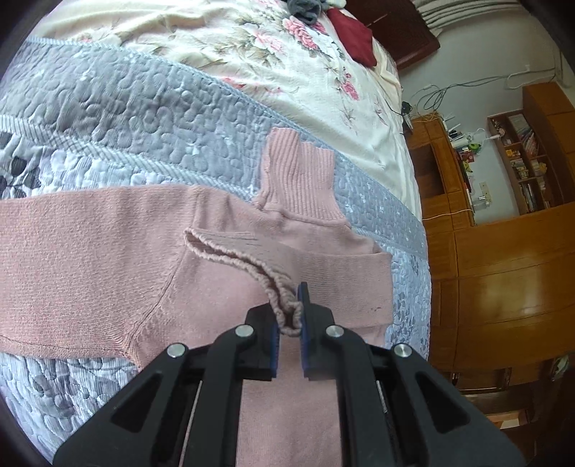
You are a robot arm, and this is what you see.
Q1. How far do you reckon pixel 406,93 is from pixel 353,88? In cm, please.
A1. 150.7 cm

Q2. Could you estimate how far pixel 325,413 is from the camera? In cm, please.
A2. Its depth is about 26.6 cm.

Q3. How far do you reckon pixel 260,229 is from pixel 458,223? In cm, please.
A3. About 176.2 cm, straight-line.

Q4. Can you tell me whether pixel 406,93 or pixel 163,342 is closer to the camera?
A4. That would be pixel 163,342.

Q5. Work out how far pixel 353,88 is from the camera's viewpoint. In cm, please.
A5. Roughly 59.1 cm.

